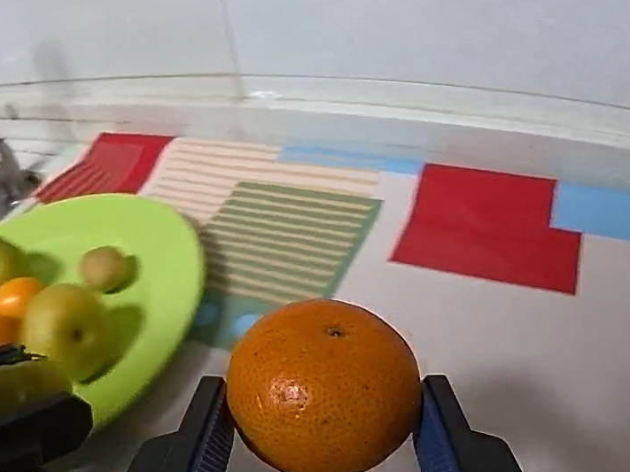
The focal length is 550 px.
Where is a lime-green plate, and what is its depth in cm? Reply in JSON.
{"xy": [154, 311], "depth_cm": 27.7}
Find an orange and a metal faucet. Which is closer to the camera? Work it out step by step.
Orange: pixel (322, 378), depth: about 10.2 cm
Metal faucet: pixel (2, 174), depth: about 43.6 cm
Comparison: 10.2 < 43.6
Answer: orange
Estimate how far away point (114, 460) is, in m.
0.22
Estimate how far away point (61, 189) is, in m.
0.41
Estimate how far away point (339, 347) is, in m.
0.10
